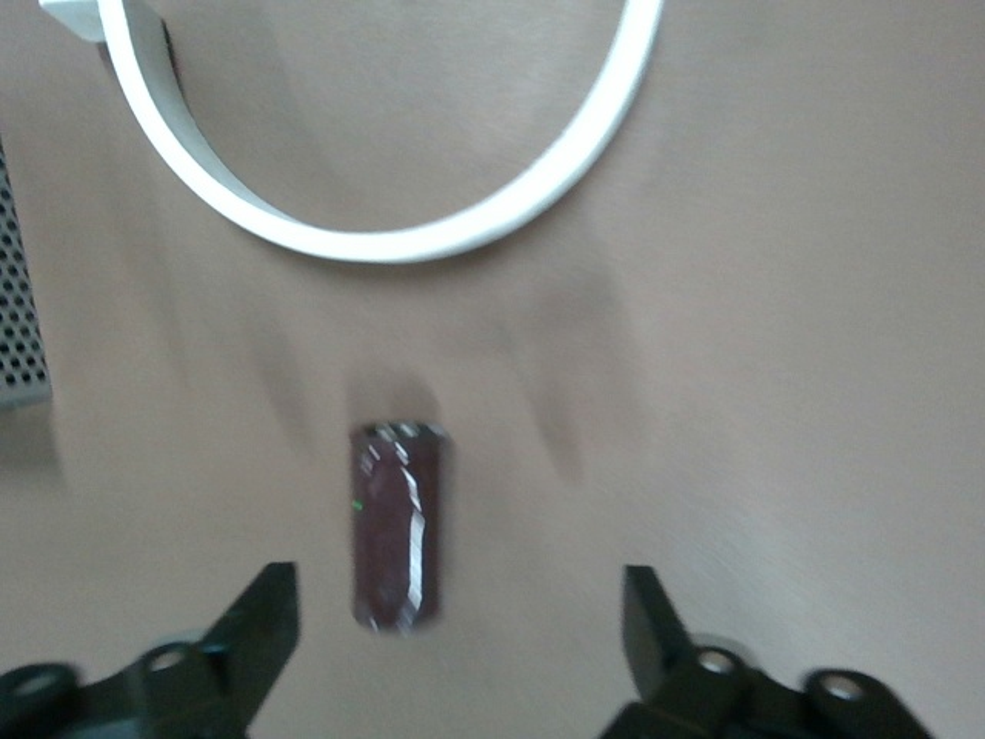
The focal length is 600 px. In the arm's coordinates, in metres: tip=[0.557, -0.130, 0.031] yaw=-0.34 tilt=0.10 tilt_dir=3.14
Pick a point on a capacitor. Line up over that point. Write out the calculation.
Capacitor: at (400, 525)
Where the gripper would land: (478, 543)
Gap right in the image ~ -0.021 m
Gap up in the image ~ 0.015 m
Image right, in the arm's axes = (cos(yaw), sin(yaw)) = (cos(-0.34), sin(-0.34)) = (0.943, -0.333)
Image up, in the arm's axes = (-sin(yaw), cos(yaw)) = (0.333, 0.943)
Move = gap right * image right + gap up * image up = -0.021 * (0.943, -0.333) + 0.015 * (0.333, 0.943) = (-0.015, 0.021) m
Target = tip + move = (0.557, -0.130) + (-0.015, 0.021) = (0.542, -0.109) m
Distance to move = sqrt((-0.015)**2 + 0.021**2) = 0.026 m
Lined up before the move (within 0.02 m)? 0.026 >= 0.02, so no
